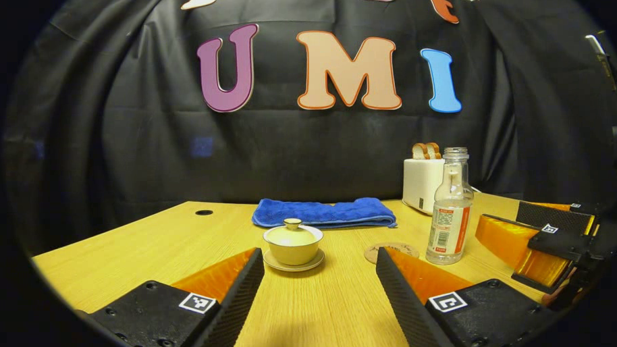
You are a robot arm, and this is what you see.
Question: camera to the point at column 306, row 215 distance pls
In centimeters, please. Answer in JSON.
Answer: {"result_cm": 45.2}

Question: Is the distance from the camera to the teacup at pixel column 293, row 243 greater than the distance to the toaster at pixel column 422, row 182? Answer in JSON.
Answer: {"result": false}

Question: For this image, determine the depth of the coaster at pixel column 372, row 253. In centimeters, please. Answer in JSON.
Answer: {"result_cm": 32.0}

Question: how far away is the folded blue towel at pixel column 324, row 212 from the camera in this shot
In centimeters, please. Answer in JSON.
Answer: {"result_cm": 46.3}

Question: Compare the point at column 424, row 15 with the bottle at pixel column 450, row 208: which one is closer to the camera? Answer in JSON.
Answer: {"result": "bottle at pixel column 450, row 208"}

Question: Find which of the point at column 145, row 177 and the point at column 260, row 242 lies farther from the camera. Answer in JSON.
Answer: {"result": "point at column 145, row 177"}

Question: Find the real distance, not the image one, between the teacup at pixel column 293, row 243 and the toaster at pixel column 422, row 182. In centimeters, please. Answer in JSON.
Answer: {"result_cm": 39.7}

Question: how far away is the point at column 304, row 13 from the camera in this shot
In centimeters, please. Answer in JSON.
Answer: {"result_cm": 55.0}

